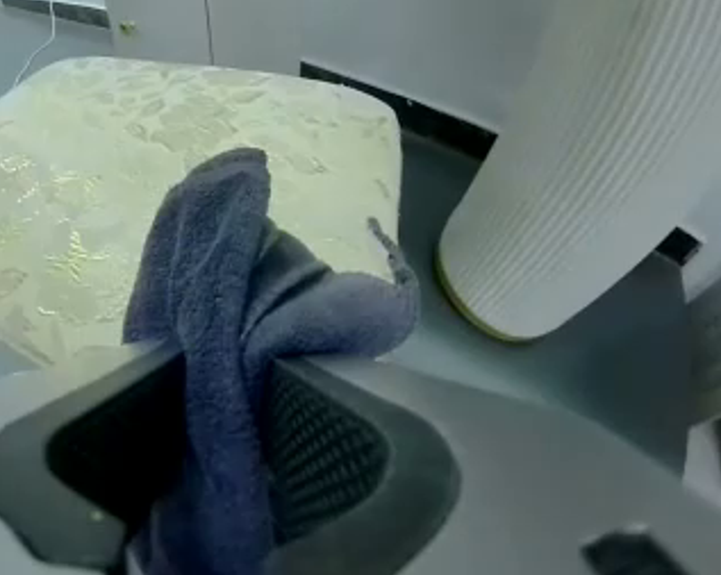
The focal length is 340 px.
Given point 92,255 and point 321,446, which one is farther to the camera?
point 92,255

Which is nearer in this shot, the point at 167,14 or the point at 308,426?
the point at 308,426

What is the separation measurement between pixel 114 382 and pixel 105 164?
0.483 ft

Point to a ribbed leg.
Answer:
[635, 76]

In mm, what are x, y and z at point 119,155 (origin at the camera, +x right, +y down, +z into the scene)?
(-134, -70, 153)

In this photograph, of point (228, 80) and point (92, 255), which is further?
point (228, 80)

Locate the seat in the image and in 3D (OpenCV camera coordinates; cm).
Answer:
(83,207), at (-13.8, -3.3, 13.3)

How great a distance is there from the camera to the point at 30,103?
0.153m

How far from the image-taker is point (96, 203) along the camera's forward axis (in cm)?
13.6

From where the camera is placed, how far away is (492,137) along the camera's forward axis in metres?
0.855

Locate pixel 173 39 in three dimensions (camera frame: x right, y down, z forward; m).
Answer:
(-0.263, -0.373, 0.377)

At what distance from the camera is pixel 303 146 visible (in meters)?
0.189

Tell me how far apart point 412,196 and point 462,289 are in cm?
27.3

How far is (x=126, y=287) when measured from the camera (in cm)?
12.9

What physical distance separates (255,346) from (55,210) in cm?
13.8

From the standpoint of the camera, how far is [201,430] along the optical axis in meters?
0.096

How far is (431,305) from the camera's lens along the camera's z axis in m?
0.694

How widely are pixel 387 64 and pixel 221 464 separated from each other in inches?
36.49

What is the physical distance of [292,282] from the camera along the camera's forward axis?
10.3 cm
